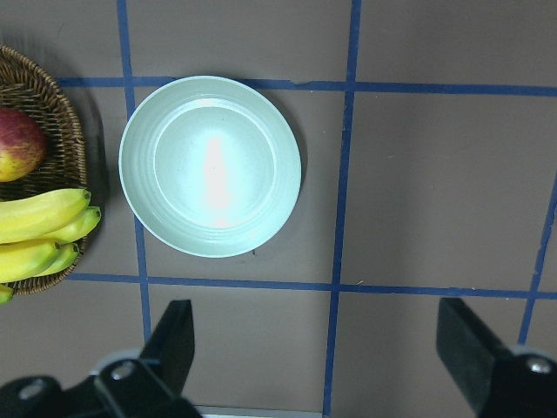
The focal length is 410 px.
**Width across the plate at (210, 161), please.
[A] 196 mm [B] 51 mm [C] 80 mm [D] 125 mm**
[A]

